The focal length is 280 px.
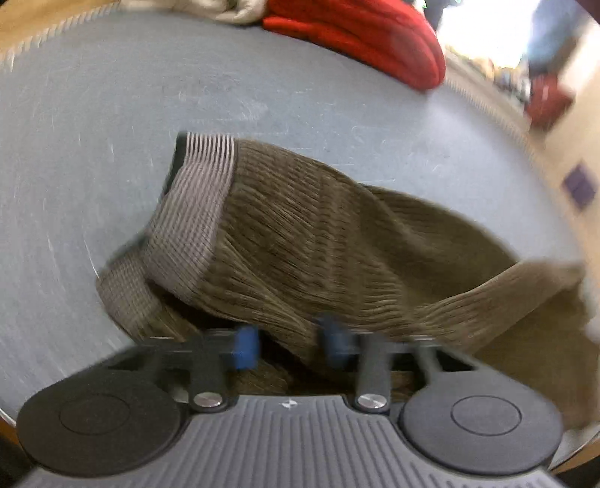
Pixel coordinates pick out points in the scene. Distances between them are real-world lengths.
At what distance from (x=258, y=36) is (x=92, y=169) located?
595mm

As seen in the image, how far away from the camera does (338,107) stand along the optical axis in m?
0.41

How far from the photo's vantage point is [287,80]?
42.8cm

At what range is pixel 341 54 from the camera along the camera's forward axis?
64.4cm

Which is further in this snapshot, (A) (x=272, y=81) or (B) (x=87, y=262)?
(A) (x=272, y=81)

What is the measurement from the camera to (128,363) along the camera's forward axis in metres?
0.07

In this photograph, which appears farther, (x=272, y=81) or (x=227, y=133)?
(x=272, y=81)

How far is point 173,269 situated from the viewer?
0.436ft

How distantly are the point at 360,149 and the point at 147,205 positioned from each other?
0.27m

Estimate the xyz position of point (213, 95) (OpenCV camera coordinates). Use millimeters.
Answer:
(-116, -218, 336)

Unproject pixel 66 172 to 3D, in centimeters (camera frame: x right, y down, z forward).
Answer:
(-23.4, -8.0, 20.5)

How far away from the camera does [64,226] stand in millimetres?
178

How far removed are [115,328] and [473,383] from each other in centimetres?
19.2

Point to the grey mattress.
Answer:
(93, 112)

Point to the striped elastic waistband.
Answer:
(191, 210)

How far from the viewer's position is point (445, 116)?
614 millimetres

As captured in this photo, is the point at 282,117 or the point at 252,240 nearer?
the point at 252,240

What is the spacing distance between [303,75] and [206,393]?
0.55m

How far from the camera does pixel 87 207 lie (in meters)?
0.20
